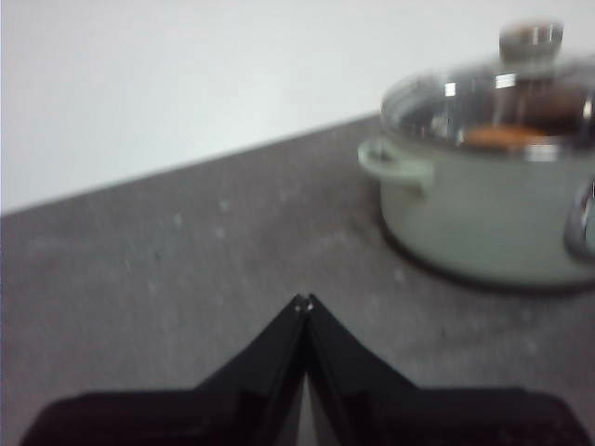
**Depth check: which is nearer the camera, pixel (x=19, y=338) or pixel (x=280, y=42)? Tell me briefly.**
Looks like pixel (x=19, y=338).

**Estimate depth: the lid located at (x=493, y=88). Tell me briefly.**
Roughly 0.444 meters.

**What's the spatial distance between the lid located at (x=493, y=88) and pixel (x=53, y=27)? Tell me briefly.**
Close to 0.581 meters.

